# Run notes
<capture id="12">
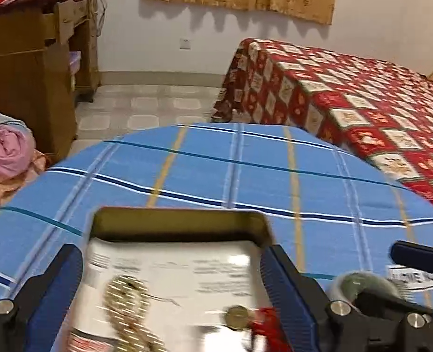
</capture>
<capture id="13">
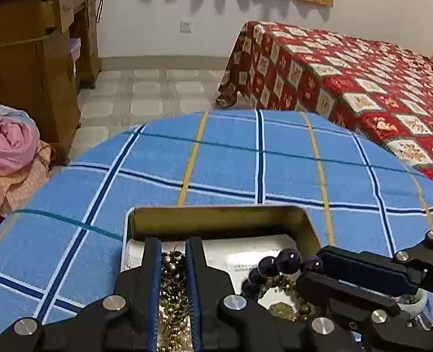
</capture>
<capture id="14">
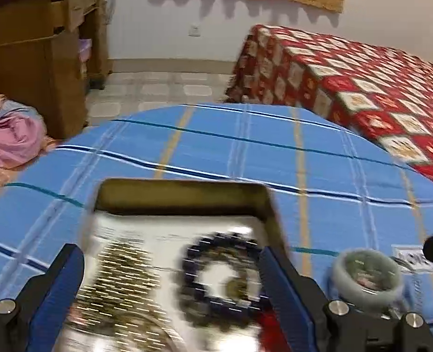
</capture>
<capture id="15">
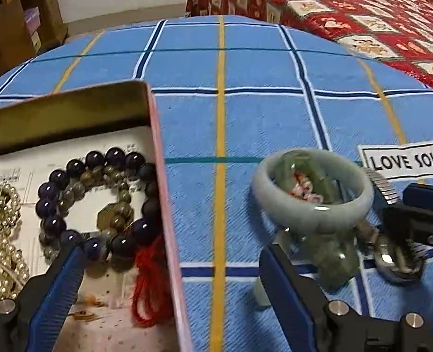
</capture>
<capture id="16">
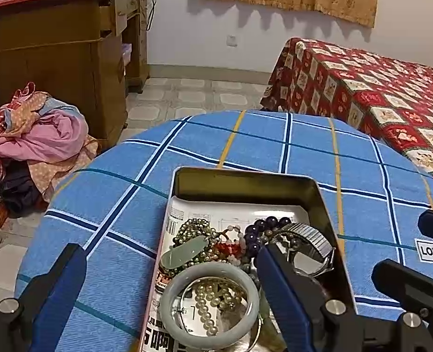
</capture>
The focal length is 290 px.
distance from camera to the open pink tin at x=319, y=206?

273 millimeters

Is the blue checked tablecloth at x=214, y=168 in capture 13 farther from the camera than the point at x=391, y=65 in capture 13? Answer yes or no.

no

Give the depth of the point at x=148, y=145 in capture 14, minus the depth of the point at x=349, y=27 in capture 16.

-1648 millimeters

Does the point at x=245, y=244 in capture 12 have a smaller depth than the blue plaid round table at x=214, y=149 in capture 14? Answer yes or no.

yes

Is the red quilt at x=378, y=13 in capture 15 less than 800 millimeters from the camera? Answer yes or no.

yes

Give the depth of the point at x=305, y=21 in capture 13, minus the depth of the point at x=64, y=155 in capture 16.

1062 millimeters

